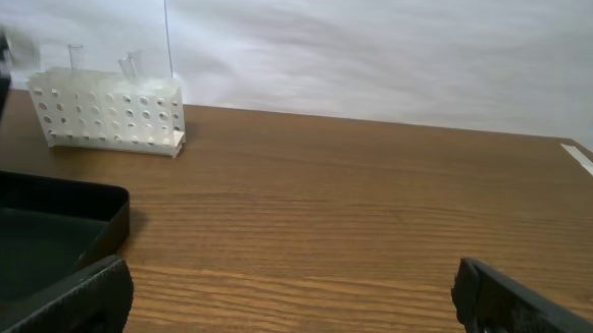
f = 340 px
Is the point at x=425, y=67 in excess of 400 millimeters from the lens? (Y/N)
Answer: Y
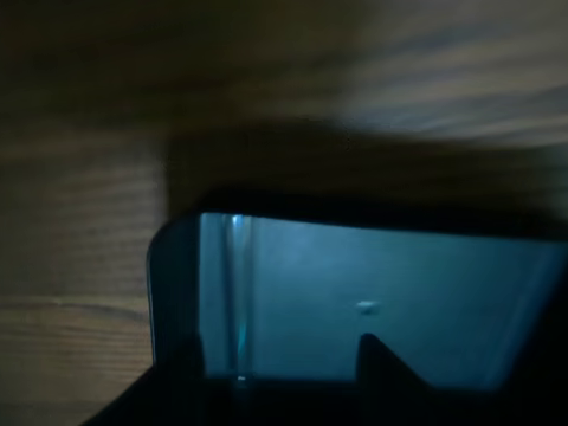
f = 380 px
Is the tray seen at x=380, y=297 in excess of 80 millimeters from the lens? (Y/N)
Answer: Y
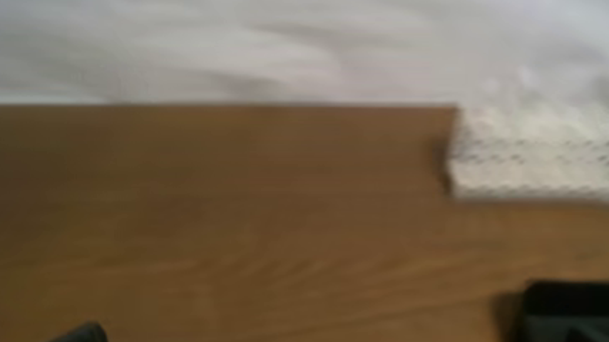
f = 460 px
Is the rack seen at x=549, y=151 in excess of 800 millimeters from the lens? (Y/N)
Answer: N
